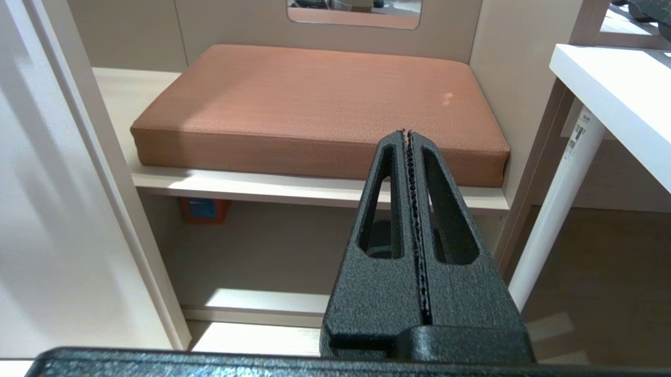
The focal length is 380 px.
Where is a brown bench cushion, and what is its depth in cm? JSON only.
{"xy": [283, 111], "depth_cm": 72.7}
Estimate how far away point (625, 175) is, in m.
1.273
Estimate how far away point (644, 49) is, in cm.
51.9
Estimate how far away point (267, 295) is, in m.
0.893
